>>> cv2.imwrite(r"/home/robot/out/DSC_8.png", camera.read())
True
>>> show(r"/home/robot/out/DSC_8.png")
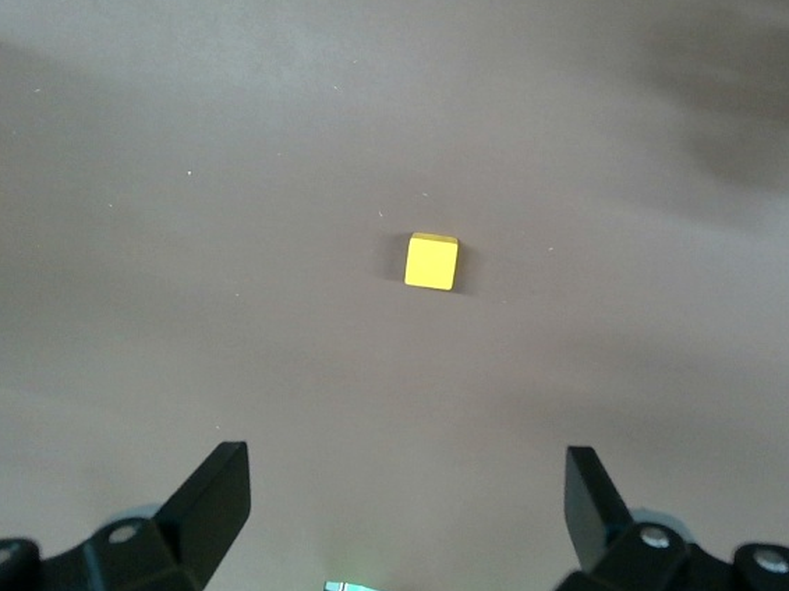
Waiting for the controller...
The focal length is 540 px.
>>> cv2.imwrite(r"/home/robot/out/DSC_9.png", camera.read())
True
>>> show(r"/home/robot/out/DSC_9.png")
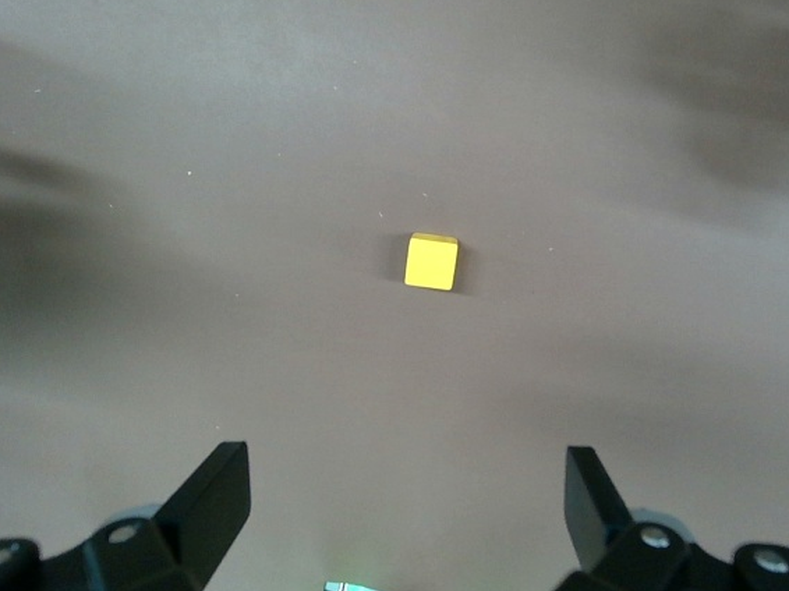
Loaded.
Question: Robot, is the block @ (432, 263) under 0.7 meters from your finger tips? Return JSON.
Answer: {"result": true}

